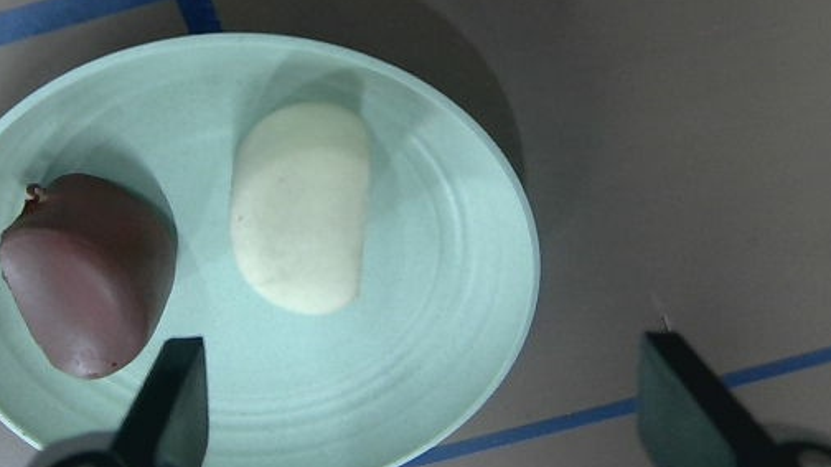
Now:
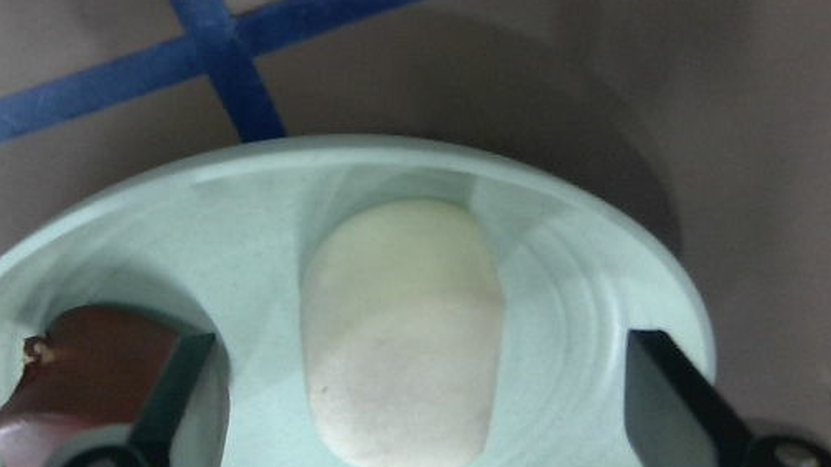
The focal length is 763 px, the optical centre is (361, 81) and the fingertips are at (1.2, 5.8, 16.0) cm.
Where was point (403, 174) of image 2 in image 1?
[311, 81]
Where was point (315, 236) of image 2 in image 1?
[245, 129]
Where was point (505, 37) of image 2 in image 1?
out of view
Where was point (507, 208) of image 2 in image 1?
[387, 116]
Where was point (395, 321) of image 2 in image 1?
[291, 163]
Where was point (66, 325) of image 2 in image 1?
[58, 184]
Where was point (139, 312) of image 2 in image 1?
[114, 184]
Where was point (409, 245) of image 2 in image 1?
[309, 122]
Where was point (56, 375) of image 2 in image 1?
[50, 208]
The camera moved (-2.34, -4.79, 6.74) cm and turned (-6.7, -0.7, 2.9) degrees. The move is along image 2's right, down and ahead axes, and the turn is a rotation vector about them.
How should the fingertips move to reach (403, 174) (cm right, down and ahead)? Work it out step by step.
Match in image 1: (311, 81)
Lens distortion: small
With the camera's turn undone = (311, 81) rotated by (6.7, 0.7, -2.9) degrees = (318, -6)
Shift in y = -6 - 174 = -180 px
Pixels from centre = -6 - 81 = -87 px
Depth = (focal length · move down - pixels from centre · move ahead) / shift = (763 · (-4.79) - (-87) · 6.74) / (-180) = (-3654.77 - (-586.38)) / (-180) = -3068.39 / (-180) = 17.0 cm
Right of the camera = (x - centre x) · depth / focal length = (403 - 361) · 17.0 / 763 = 0.9 cm
Down from the camera = (y - centre y) · depth / focal length = (174 - 81) · 17.0 / 763 = 2.1 cm
Offset = (right, down, depth) - fingertips = (0.9, 2.1, 17.0) - (1.2, 5.8, 16.0) = (-0.3, -3.7, 1.0) cm
Is that point where the fingertips would close? no
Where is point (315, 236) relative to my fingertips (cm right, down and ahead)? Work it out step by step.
Match in image 1: (245, 129)
Lens distortion: small
With the camera's turn undone = (245, 129) rotated by (6.7, 0.7, -2.9) degrees = (255, 45)
Shift in y = 45 - 236 = -191 px
Pixels from centre = 45 - 81 = -36 px
Depth = (focal length · move down - pixels from centre · move ahead) / shift = (763 · (-4.79) - (-36) · 6.74) / (-191) = (-3654.77 - (-242.64)) / (-191) = -3412.13 / (-191) = 17.9 cm
Right of the camera = (x - centre x) · depth / focal length = (315 - 361) · 17.9 / 763 = -1.1 cm
Down from the camera = (y - centre y) · depth / focal length = (236 - 81) · 17.9 / 763 = 3.6 cm
Offset = (right, down, depth) - fingertips = (-1.1, 3.6, 17.9) - (1.2, 5.8, 16.0) = (-2.3, -2.2, 1.9) cm
Is that point where the fingertips would close? no
